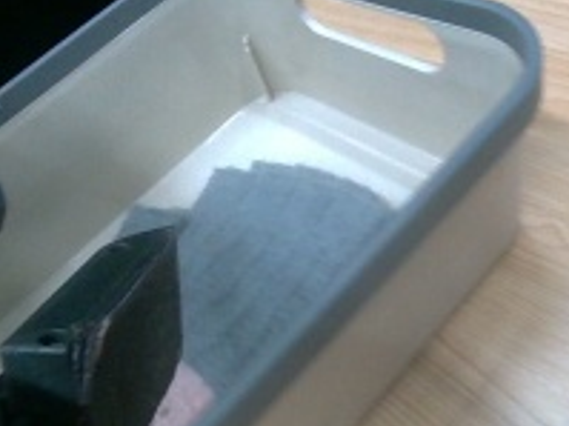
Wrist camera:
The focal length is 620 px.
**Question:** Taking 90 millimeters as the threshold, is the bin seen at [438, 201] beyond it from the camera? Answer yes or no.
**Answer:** yes

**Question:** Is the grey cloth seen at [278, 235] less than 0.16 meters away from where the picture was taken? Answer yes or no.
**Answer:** no

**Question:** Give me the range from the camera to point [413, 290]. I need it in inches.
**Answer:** 7.6 inches

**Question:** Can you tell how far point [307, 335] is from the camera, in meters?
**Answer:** 0.153 meters

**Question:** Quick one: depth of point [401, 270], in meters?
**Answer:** 0.180 meters

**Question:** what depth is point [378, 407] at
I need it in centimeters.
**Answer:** 22.4 centimeters

